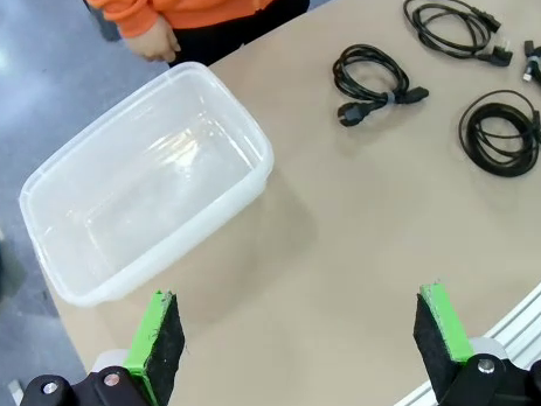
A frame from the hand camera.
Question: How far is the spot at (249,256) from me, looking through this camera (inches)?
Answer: 23.2 inches

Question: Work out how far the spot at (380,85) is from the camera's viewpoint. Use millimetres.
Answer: 650 millimetres

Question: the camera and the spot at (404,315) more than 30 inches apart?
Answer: no

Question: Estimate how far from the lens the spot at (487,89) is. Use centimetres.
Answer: 62.7 centimetres

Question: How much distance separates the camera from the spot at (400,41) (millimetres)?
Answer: 673 millimetres

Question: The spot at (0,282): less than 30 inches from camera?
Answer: no

